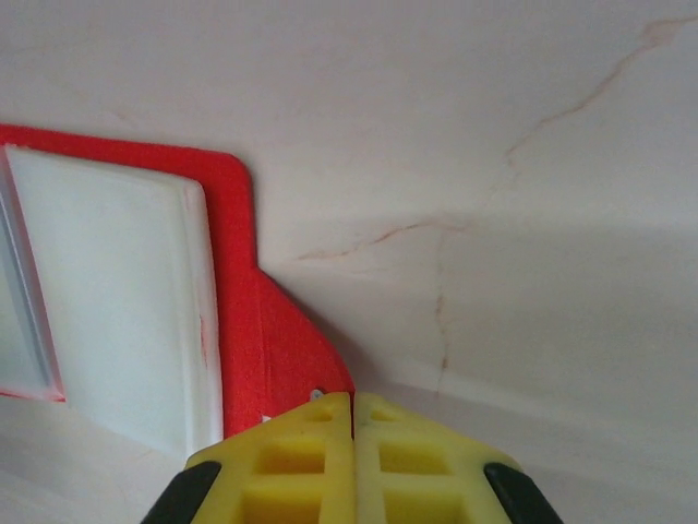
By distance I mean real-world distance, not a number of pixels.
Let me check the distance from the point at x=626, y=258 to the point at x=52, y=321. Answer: 16.9 centimetres
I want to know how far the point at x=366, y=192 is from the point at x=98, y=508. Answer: 20.6 centimetres
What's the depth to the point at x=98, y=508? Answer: 19.9 centimetres
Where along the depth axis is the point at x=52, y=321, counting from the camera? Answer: 14.6 centimetres
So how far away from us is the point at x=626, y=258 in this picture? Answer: 8.1 centimetres
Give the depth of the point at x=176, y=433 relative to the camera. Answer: 14.0 centimetres
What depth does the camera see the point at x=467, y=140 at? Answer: 8.5 centimetres
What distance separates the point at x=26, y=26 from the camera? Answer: 11.7 centimetres
